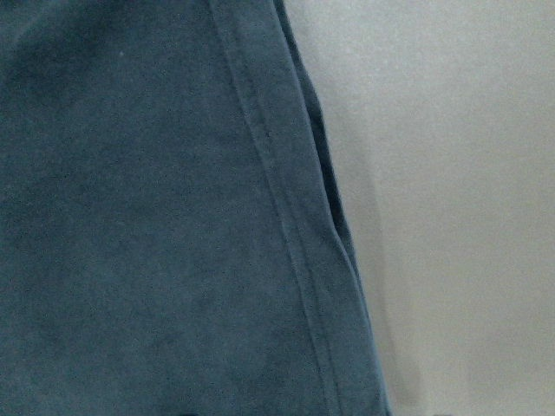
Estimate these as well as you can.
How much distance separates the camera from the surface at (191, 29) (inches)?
5.6 inches
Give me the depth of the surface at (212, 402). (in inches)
6.0 inches
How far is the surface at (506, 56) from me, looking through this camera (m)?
0.144 metres
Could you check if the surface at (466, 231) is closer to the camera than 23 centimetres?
Yes
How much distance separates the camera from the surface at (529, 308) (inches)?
5.9 inches
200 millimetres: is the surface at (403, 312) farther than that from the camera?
No
